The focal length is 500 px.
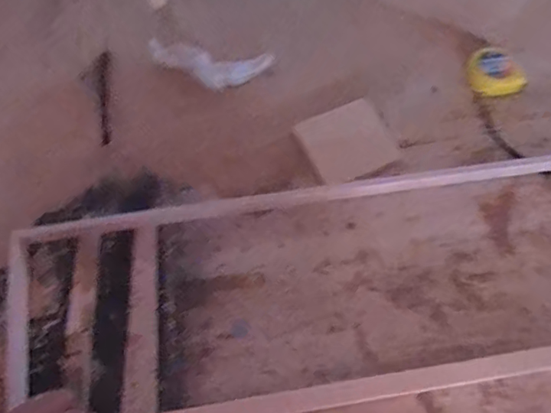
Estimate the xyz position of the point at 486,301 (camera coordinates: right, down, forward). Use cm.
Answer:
(23.9, 10.8, 56.9)

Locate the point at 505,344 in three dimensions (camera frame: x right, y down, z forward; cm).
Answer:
(25.0, 15.0, 54.5)

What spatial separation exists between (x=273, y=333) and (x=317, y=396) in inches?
3.20

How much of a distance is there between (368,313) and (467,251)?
0.143 metres

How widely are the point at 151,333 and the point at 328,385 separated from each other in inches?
8.07

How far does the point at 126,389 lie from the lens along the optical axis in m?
0.543

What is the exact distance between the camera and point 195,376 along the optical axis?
0.547 m

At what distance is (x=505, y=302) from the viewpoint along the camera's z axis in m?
0.568

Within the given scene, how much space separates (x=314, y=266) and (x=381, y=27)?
1.263 feet

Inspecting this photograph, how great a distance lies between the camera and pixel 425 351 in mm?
551

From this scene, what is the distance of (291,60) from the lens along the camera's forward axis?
71.5 cm

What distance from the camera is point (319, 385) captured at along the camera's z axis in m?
0.538

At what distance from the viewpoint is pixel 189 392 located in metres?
0.537

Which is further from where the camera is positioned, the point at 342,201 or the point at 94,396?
the point at 342,201

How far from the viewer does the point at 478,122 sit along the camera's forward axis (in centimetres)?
66.3

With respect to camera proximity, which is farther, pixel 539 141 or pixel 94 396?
pixel 539 141

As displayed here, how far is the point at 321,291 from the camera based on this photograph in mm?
583

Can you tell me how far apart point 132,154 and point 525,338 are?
0.518 metres

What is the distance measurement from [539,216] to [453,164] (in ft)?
0.391

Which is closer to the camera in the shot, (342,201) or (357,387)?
(357,387)

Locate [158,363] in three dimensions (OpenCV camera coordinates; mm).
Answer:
(-130, 173, 558)
